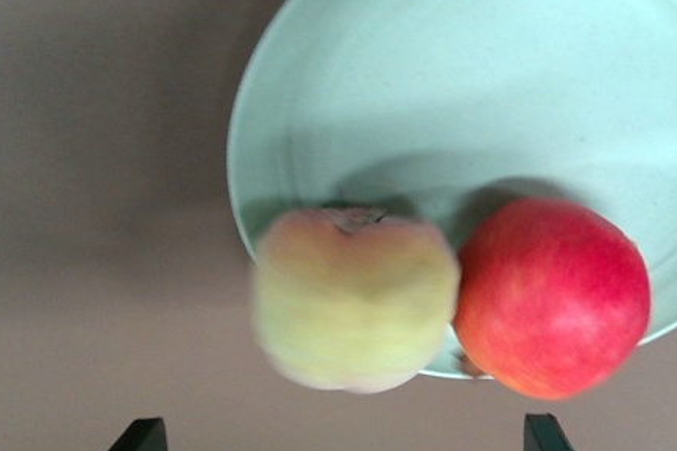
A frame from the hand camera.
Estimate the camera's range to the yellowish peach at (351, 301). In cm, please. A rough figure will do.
21 centimetres
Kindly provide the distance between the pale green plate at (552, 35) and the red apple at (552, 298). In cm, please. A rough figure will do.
10 centimetres
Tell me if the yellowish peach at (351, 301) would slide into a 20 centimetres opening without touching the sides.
yes
